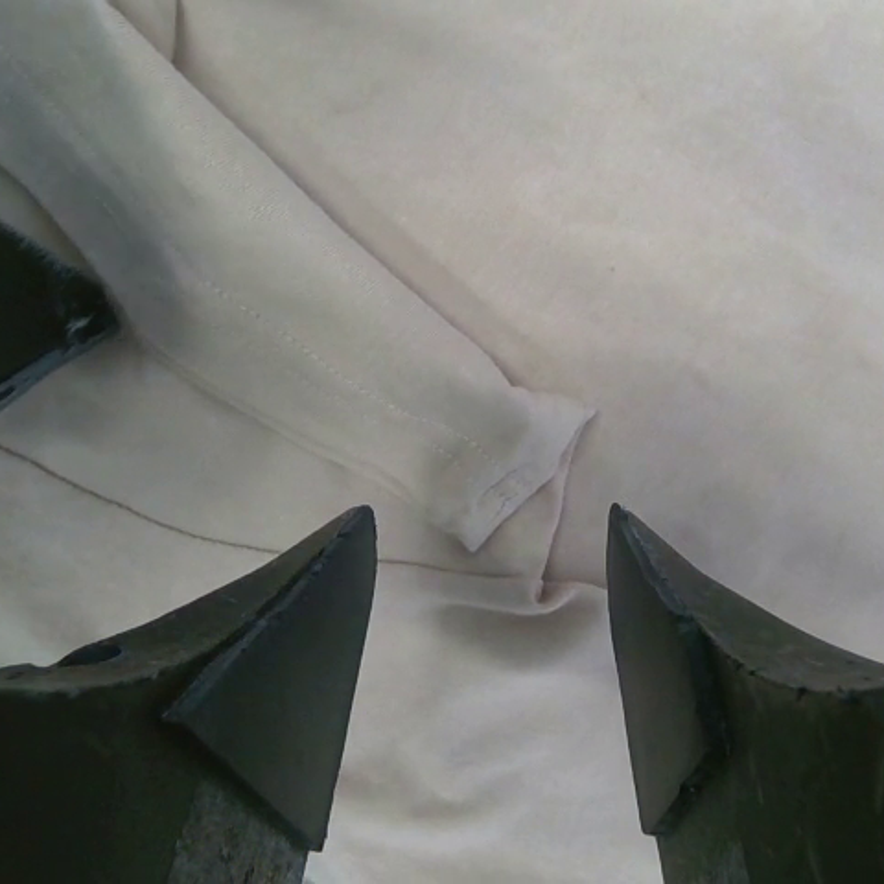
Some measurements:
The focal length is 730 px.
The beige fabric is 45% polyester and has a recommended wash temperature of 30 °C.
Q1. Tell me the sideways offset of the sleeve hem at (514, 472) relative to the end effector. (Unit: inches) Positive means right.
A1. 0.2

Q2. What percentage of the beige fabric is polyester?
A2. The beige fabric is 45% polyester.

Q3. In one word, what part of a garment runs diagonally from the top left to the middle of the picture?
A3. Sleeve

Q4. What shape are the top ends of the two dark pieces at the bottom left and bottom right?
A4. Tapered to a point

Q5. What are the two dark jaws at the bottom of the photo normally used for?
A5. They are used for gripping and picking things up.

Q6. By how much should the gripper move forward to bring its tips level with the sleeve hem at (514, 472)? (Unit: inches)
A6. 1.3

